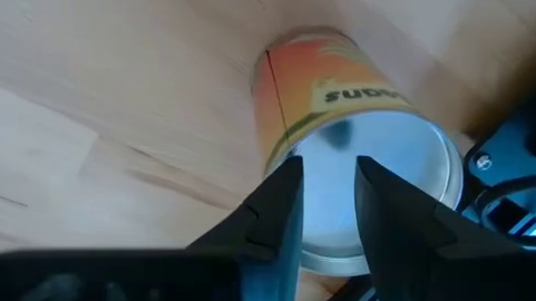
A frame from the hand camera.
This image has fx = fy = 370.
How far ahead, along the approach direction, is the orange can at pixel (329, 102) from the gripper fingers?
Around 13 millimetres to go.

